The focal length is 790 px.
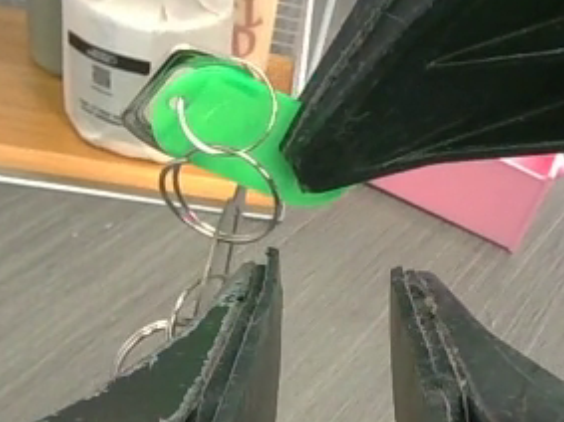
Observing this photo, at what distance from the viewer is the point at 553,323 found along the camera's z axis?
510mm

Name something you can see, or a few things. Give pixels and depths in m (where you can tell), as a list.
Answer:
- green key (244, 120): 0.153 m
- rings (198, 194)

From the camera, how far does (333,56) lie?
15.0cm

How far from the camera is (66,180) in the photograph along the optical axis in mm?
529

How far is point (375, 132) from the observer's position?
0.151 m

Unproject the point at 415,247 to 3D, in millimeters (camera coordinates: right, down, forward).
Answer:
(94, 26, 543)

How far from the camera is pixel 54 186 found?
53.0cm

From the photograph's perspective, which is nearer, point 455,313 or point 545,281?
point 455,313

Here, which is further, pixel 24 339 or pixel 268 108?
pixel 24 339

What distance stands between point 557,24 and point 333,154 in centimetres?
4.8

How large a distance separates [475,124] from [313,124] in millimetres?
33

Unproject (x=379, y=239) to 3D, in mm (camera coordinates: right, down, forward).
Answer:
(69, 20, 542)

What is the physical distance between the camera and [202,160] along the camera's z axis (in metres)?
0.157

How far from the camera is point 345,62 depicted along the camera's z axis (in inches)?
5.76

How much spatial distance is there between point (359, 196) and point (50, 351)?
24.2cm

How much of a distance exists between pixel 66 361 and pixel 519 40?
356mm

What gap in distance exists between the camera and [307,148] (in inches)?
5.96

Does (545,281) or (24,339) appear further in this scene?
(545,281)
